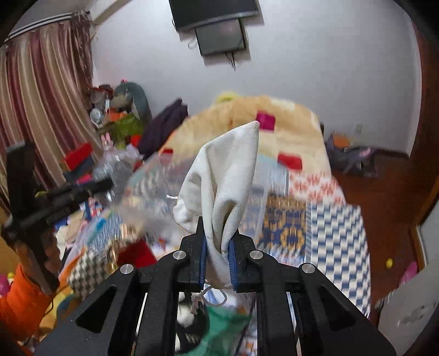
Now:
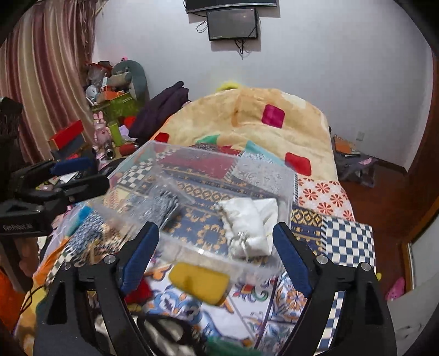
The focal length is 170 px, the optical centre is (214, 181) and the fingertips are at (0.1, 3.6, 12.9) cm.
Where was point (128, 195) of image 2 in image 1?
[141, 201]
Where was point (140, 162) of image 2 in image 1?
[149, 173]
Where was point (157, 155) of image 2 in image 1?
[163, 168]
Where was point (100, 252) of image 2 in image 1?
[119, 247]
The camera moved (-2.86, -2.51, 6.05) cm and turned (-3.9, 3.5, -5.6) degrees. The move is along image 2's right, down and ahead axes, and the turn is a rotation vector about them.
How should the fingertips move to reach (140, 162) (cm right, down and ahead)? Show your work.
In image 1: (149, 173)
Lens distortion: small
Corrected for the turn = (149, 173) rotated by (3.9, -3.5, 5.6) degrees = (138, 154)
Shift in y = 154 - 162 = -8 px, too small to triangulate
Estimated depth: about 28.1 cm
Right of the camera: about -13.3 cm
Down from the camera: about -3.4 cm
From the fingertips = (right, down, depth) - fingertips = (-13.3, -3.4, 28.1) - (0.1, 3.6, 12.9) = (-13.4, -7.0, 15.2) cm
Between the fingers? no
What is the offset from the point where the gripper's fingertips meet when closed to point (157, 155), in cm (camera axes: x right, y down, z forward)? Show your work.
In image 1: (163, 168)
Lens distortion: small
Corrected for the turn = (163, 168) rotated by (3.9, -3.5, 5.6) degrees = (153, 150)
Shift in y = 150 - 155 = -5 px, too small to triangulate
Estimated depth: about 32.0 cm
Right of the camera: about -11.3 cm
Down from the camera: about -5.1 cm
From the fingertips = (right, down, depth) - fingertips = (-11.3, -5.1, 32.0) - (0.1, 3.6, 12.9) = (-11.4, -8.7, 19.1) cm
Between the fingers? no
